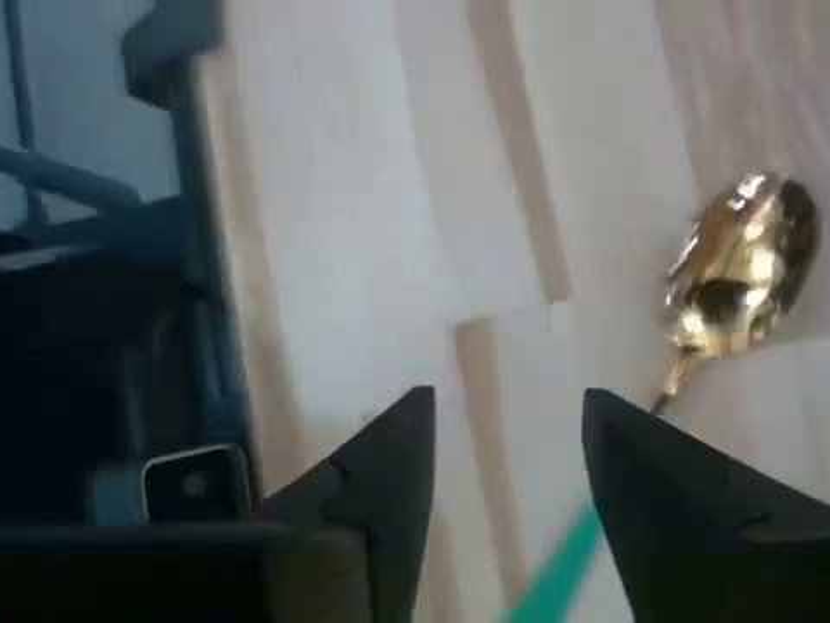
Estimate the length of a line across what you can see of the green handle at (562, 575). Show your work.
Real size ≈ 1.3 cm
Opposite edges: (545, 562), (580, 588)
Size in the image = √((580 - 545)² + (588 - 562)²) = 44 px
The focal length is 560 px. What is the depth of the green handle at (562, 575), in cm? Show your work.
Distance = focal length · real size / size in the image = 560 · 1.3 / 44 = 16.5 cm
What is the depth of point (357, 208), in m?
0.205
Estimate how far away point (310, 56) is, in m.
0.214
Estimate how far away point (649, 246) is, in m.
0.165
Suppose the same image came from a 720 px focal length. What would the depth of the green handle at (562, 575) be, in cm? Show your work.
Distance = focal length · real size / size in the image = 720 · 1.3 / 44 = 21.3 cm
